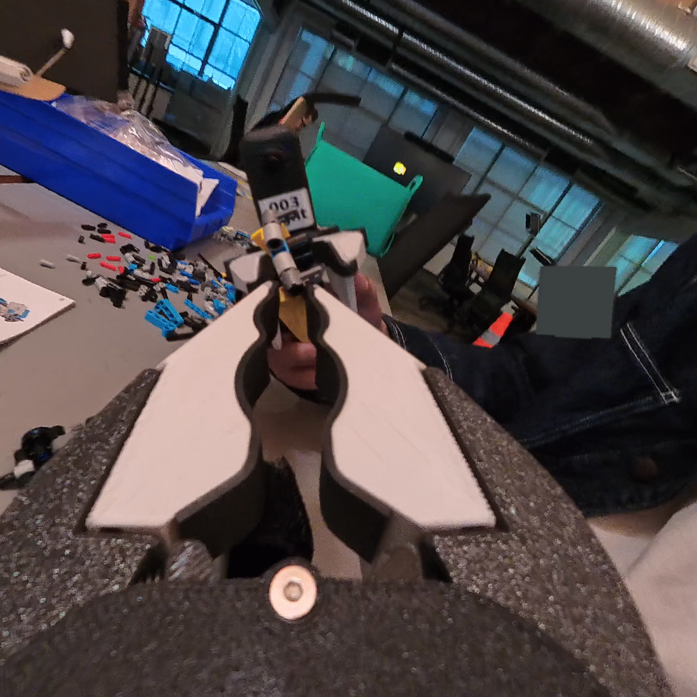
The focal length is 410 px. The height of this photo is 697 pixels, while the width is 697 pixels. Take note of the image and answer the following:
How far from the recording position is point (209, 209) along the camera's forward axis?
680 millimetres

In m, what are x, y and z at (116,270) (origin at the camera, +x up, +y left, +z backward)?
(0.083, 0.249, -0.403)

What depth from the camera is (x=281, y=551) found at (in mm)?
232

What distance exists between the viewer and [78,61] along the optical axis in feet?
1.305

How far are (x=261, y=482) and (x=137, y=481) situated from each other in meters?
0.021

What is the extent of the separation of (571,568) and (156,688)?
2.19 inches

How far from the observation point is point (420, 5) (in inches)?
167.63

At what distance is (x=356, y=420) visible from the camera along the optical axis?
83 mm

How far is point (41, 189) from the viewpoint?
1.554 ft

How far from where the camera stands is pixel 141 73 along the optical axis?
330.4 cm

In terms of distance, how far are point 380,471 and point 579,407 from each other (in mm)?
393

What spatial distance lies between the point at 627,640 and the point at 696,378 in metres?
0.378

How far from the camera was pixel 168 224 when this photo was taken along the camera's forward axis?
50.6 cm

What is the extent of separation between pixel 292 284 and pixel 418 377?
68 millimetres

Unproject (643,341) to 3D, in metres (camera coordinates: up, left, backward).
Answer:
(0.008, -0.245, -0.385)

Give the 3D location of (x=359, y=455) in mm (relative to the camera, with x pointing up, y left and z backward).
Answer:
(-19, -1, -76)

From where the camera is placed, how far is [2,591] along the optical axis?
5.1cm

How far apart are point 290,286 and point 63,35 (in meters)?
0.461
